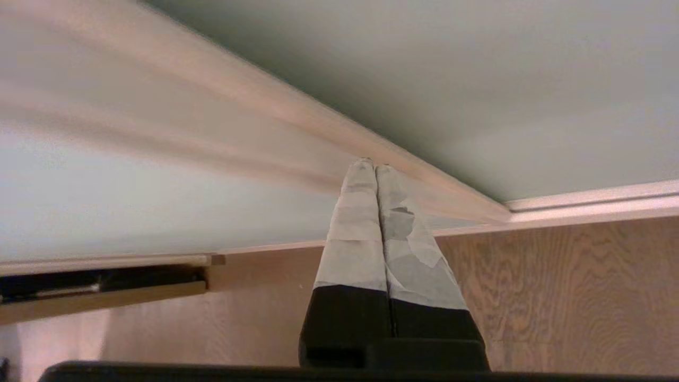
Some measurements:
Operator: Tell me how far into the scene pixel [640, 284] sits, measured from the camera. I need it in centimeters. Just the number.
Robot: 63.0
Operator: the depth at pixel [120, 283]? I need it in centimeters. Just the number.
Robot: 102.4
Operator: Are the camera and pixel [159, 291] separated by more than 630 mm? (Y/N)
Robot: Y
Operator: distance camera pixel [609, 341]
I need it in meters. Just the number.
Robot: 0.640
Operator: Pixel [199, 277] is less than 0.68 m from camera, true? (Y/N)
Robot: N
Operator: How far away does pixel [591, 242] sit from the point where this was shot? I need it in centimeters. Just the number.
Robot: 67.2
